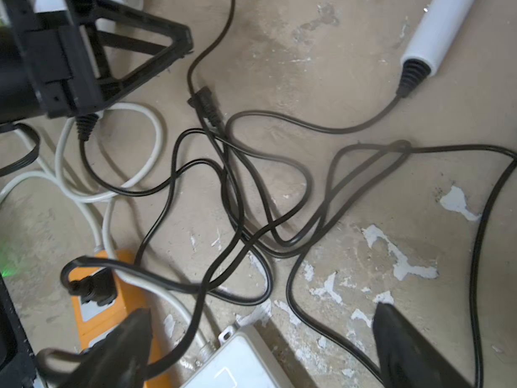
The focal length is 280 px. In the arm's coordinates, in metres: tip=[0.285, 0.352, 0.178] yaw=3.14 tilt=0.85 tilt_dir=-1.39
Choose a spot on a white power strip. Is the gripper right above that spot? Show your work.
White power strip: pixel (241, 384)
Going straight down, the gripper lands at: (299, 296)
Gap right in the image: about -0.043 m
Gap up in the image: about -0.055 m
Image right, in the arm's axes = (cos(yaw), sin(yaw)) = (cos(3.14), sin(3.14)) = (-1.000, 0.002)
Image up, in the arm's axes = (-sin(yaw), cos(yaw)) = (-0.002, -1.000)
Move = gap right * image right + gap up * image up = -0.043 * (-1.000, 0.002) + (-0.055) * (-0.002, -1.000) = (0.043, 0.055) m
New position = tip + move = (0.285, 0.352) + (0.043, 0.055) = (0.328, 0.407) m
Distance to move = sqrt(0.043^2 + 0.055^2) = 0.070 m
Lined up (within 0.02 m)? 0.070 >= 0.02, so no
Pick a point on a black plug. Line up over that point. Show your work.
Black plug: pixel (95, 288)
Going straight down, the gripper lands at: (299, 296)
Gap right in the image: about -0.168 m
Gap up in the image: about 0.005 m
Image right, in the arm's axes = (cos(yaw), sin(yaw)) = (cos(3.14), sin(3.14)) = (-1.000, 0.002)
Image up, in the arm's axes = (-sin(yaw), cos(yaw)) = (-0.002, -1.000)
Move = gap right * image right + gap up * image up = -0.168 * (-1.000, 0.002) + 0.005 * (-0.002, -1.000) = (0.168, -0.005) m
New position = tip + move = (0.285, 0.352) + (0.168, -0.005) = (0.453, 0.347) m
Distance to move = sqrt(0.168^2 + (-0.005)^2) = 0.168 m
Already lined up (within 0.02 m)? 0.168 >= 0.02, so no
